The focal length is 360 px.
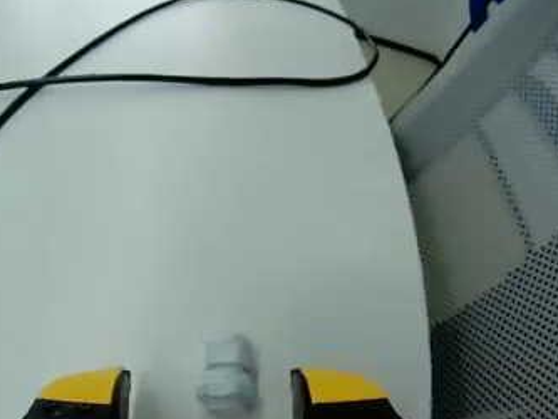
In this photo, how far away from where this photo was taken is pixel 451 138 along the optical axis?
0.23m

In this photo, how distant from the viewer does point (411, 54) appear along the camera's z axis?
2.17 meters

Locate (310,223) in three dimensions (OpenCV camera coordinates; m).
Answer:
(0.018, 0.008, 0.194)

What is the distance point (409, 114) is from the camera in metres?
0.26

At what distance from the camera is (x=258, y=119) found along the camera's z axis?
0.24m

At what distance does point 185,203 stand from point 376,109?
0.599 feet

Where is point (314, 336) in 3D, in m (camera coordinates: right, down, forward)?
(0.018, 0.057, 0.155)

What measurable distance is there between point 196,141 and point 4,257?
134mm

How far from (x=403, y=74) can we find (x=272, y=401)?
2.18 meters

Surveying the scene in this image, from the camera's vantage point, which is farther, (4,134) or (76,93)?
(76,93)

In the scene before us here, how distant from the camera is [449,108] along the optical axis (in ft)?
0.75

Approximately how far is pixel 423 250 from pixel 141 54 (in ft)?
0.90

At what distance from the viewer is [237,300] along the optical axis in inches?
6.22

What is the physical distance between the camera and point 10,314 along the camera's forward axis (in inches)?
4.88

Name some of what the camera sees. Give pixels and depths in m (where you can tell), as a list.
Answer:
- counter (171, 228): 0.173 m
- small white cable gland (223, 376)
- black cable (155, 77)

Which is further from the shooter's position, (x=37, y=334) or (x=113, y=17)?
(x=113, y=17)

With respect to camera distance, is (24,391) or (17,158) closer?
(24,391)

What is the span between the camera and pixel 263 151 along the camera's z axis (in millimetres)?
221
